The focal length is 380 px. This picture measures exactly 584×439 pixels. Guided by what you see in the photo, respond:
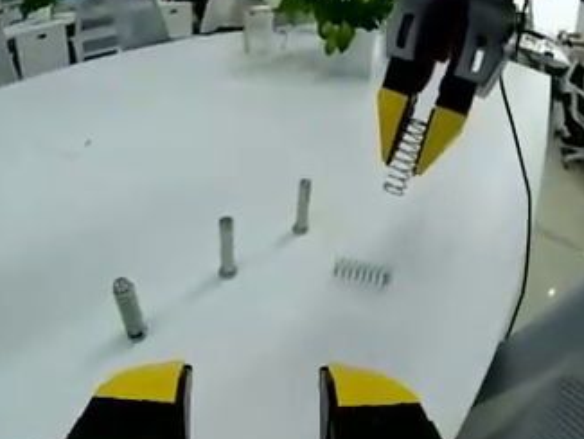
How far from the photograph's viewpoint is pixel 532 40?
2.611 metres

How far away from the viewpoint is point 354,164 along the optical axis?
1.694 feet

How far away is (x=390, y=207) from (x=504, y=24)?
0.883 feet

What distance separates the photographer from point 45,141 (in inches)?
20.50

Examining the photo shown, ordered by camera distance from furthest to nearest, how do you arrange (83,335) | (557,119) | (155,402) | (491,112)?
(557,119), (491,112), (83,335), (155,402)

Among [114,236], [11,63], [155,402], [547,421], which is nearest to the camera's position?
[155,402]

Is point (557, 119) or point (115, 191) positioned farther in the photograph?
point (557, 119)

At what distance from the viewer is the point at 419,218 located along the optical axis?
422 mm

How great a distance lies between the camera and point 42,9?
253.6cm

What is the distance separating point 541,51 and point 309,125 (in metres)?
3.099

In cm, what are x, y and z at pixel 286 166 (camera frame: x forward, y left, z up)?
(49.6, 0.7, 6.9)

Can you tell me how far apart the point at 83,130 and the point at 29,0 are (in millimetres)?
3361

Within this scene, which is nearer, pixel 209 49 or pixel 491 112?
pixel 491 112

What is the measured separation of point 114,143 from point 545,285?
1823 millimetres

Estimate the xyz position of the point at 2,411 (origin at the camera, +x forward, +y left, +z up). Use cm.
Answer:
(18.7, 20.0, -14.3)

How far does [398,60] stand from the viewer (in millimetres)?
224

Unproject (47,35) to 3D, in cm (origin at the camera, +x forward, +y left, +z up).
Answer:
(218.6, 183.0, 137.4)

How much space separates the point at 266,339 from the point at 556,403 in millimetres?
222

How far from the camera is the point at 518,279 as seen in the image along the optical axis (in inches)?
13.66

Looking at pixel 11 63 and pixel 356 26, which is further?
pixel 11 63

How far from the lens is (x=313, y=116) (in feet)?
2.138

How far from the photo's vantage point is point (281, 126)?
60.3 centimetres

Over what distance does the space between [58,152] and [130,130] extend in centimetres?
12.5
